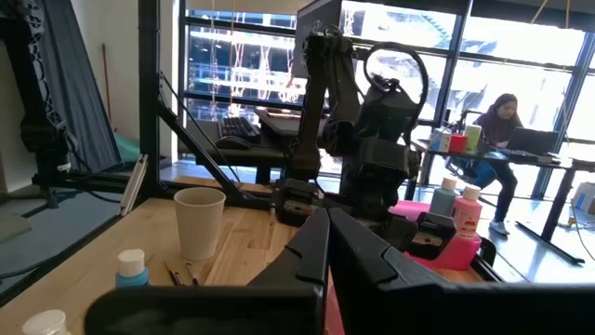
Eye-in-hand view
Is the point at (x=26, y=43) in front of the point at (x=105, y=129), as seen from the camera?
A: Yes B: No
A
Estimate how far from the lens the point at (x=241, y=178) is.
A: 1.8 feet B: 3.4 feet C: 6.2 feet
B
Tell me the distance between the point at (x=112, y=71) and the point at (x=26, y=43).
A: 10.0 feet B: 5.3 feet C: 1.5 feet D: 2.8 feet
A
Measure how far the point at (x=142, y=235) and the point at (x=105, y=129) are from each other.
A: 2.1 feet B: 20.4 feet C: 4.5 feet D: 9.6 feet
D
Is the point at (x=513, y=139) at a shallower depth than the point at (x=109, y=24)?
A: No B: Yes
B
